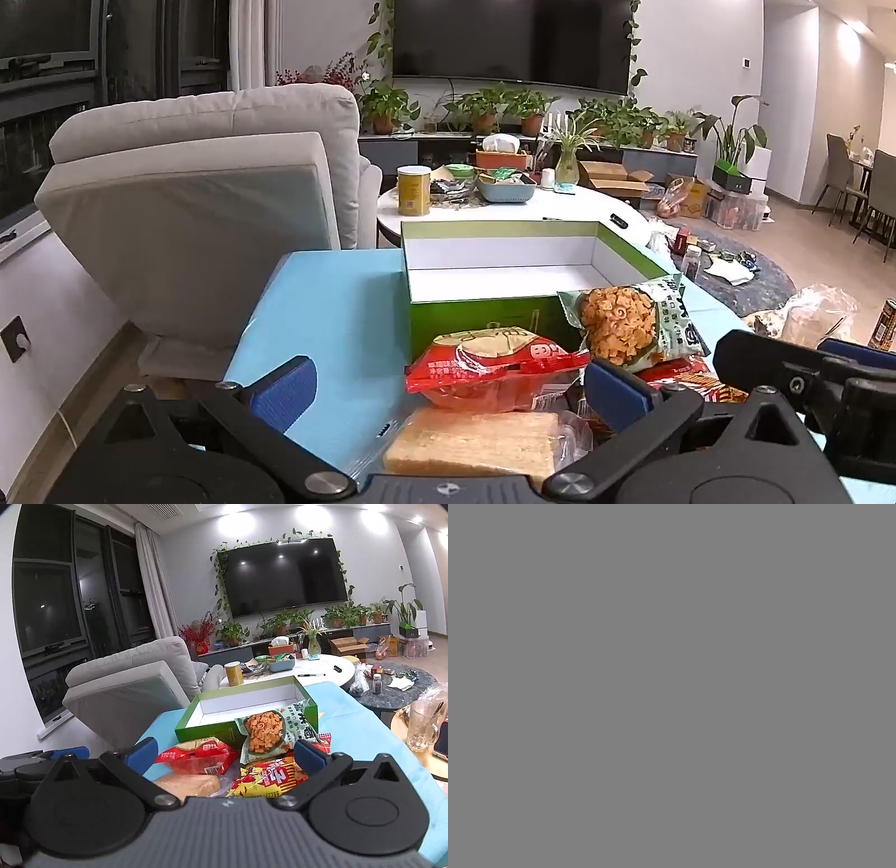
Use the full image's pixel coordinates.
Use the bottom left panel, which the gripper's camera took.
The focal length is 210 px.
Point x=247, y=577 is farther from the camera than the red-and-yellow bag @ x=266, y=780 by 2.12 m.
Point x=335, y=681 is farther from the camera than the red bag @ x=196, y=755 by 0.53 m.
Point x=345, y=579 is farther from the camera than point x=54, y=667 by 1.19 m.
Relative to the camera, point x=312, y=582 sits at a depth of 2.24 m.
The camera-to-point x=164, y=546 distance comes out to 2.31 m.
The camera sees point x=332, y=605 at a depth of 2.33 m.
